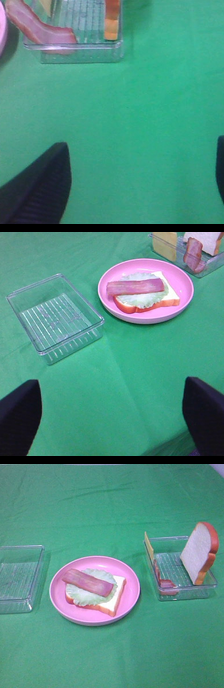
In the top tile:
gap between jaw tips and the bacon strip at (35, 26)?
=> ~33.2 cm
